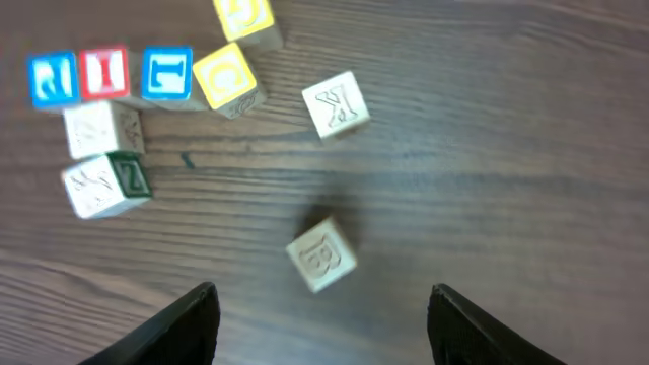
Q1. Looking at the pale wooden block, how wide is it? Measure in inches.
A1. 1.2

